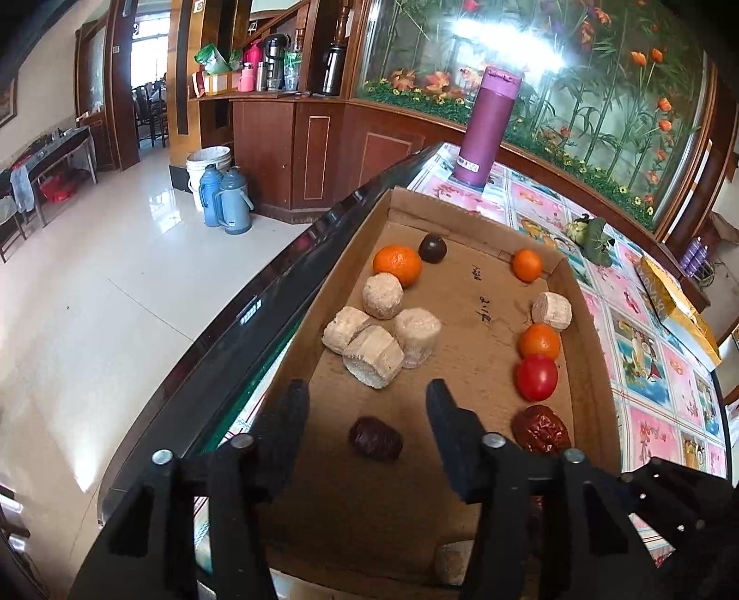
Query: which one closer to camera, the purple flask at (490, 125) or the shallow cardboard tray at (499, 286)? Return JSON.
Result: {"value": "shallow cardboard tray"}
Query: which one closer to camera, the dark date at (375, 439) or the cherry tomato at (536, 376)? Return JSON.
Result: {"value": "dark date"}
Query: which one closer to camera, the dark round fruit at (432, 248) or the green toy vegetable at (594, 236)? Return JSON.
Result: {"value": "dark round fruit"}
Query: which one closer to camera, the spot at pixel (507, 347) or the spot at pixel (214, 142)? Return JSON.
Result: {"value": "spot at pixel (507, 347)"}
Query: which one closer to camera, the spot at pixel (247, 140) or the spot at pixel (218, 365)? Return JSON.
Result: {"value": "spot at pixel (218, 365)"}
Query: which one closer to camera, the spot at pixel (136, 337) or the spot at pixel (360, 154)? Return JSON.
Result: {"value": "spot at pixel (136, 337)"}
